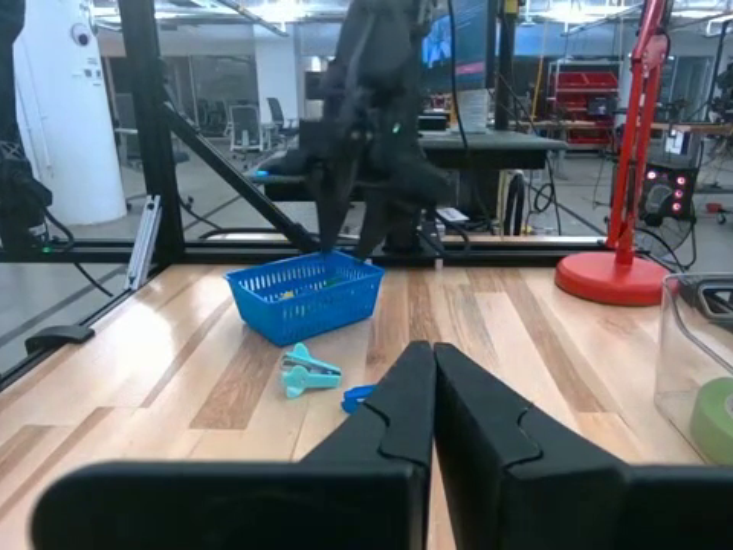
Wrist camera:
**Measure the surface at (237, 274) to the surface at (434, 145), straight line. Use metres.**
0.716 m.

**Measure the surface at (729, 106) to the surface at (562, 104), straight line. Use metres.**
1.180 m.

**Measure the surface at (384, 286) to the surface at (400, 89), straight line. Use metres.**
0.298 m.

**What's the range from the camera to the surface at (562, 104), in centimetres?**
406.0 cm.

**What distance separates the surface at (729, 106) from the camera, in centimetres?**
349.8 cm.

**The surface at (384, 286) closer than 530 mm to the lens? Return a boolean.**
False

